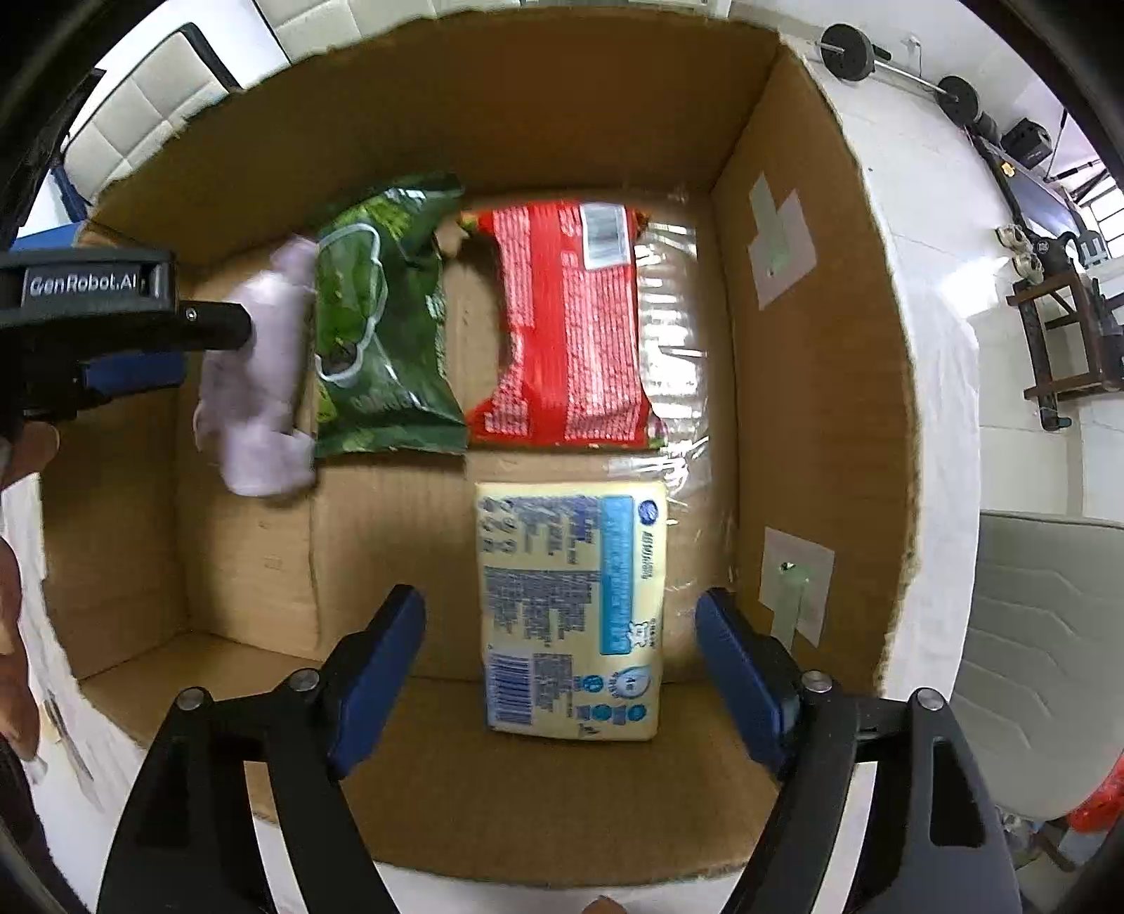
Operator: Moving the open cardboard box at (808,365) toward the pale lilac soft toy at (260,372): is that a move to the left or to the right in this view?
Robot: left
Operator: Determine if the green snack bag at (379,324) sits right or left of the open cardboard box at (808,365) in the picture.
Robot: left
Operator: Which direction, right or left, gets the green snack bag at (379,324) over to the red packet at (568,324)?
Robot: right
